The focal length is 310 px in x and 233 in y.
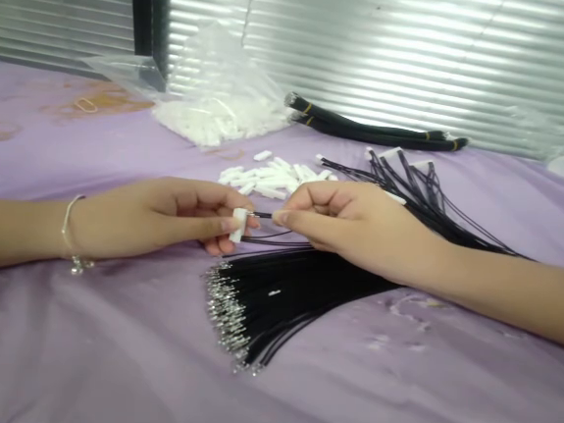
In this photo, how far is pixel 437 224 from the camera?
322 millimetres

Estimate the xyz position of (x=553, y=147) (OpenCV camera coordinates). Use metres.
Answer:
(0.473, -0.152, 0.585)

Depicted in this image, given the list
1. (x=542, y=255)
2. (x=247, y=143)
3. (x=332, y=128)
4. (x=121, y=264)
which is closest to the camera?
(x=121, y=264)

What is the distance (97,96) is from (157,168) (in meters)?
0.311

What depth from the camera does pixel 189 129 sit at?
39.1 cm

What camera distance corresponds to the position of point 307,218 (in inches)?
7.53

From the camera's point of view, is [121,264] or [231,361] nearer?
[231,361]

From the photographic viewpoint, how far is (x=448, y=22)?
19.39 inches

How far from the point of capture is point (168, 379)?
0.472 ft

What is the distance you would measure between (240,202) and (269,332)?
10.6 cm

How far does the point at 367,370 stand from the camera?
0.177 metres

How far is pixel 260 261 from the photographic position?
22.8 cm

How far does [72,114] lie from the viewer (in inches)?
15.05

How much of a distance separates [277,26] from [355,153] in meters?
0.326

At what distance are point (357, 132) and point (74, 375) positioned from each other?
51.9cm

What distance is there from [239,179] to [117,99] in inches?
13.59

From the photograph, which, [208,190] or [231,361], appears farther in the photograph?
[208,190]

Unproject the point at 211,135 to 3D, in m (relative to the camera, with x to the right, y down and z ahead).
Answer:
(-0.093, -0.134, 0.396)

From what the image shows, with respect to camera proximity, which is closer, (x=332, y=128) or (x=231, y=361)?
(x=231, y=361)

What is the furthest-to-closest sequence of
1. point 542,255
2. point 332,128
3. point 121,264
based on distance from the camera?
point 332,128, point 542,255, point 121,264

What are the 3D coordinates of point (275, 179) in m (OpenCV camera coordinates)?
(-0.008, -0.047, 0.330)

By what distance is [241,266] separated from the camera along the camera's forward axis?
0.217 m

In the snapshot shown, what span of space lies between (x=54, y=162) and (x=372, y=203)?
11.28 inches
